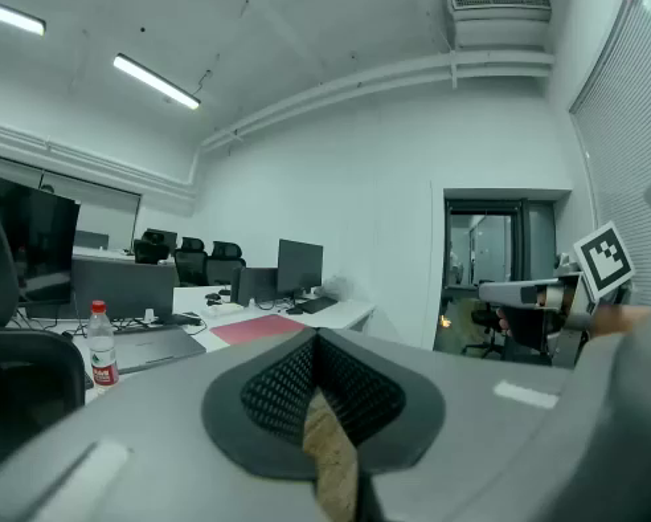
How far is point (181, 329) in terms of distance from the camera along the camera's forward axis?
69.0 centimetres

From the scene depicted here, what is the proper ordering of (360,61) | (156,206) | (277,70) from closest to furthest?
(360,61) → (277,70) → (156,206)

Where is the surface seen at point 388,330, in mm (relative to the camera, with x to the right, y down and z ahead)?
(548, 616, 1708)

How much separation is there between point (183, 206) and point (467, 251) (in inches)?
179.46

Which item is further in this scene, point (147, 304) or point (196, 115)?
point (196, 115)

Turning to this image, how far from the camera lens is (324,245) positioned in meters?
2.056

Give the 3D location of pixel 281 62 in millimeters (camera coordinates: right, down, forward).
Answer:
(-531, -2446, 1715)

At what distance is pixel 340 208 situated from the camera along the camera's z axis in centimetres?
198.3

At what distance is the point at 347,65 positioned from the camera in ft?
5.526

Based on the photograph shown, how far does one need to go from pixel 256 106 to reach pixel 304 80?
973mm

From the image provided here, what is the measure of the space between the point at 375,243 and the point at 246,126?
2.546 m

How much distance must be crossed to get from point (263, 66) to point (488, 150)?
275.2 cm

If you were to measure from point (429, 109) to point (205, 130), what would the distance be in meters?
3.767

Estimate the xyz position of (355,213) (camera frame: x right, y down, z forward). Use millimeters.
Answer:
(296, -457, 1906)

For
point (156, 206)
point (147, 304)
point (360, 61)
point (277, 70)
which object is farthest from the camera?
point (156, 206)

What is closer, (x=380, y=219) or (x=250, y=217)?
(x=380, y=219)

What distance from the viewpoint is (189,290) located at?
4.358 ft

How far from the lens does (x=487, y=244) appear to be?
1.646 metres

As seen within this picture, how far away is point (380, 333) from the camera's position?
5.718 ft

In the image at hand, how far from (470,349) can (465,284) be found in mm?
1139

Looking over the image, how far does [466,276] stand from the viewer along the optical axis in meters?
1.729

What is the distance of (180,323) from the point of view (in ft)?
2.516
